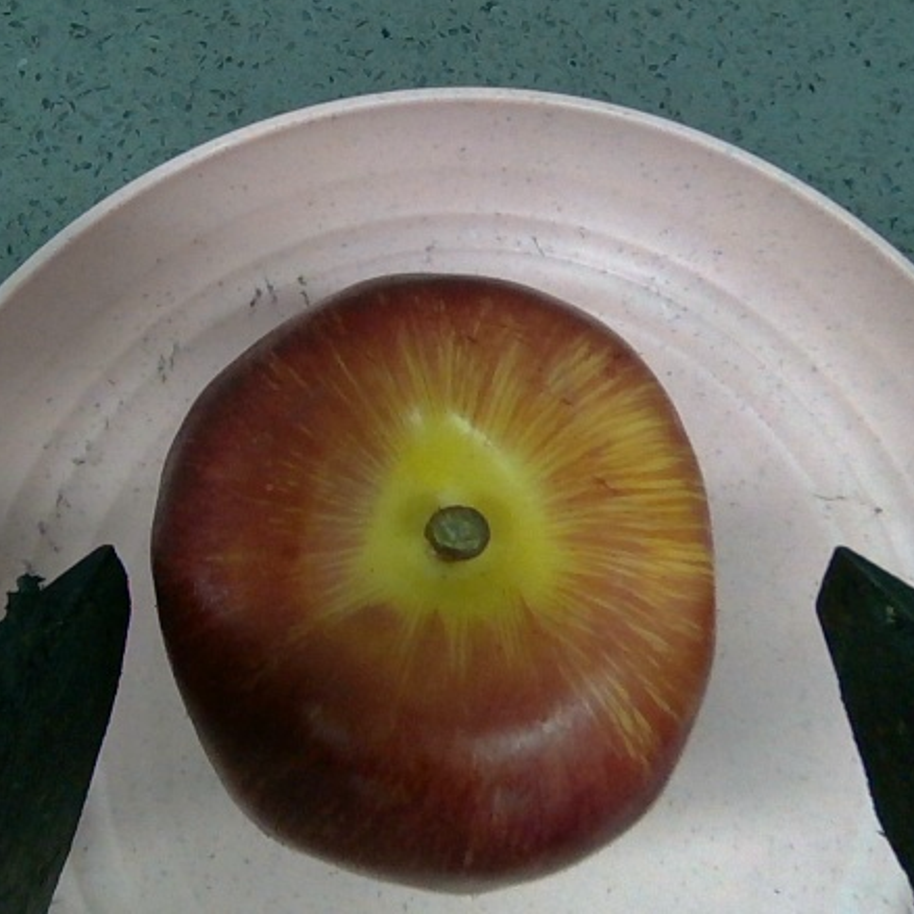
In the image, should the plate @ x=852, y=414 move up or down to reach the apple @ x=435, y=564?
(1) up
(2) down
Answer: 2
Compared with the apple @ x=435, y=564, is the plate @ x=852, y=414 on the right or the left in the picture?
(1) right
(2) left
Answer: 1
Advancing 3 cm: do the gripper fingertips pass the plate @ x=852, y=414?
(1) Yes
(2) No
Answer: 2
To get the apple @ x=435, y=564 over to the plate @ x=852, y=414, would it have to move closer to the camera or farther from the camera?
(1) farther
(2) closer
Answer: 1
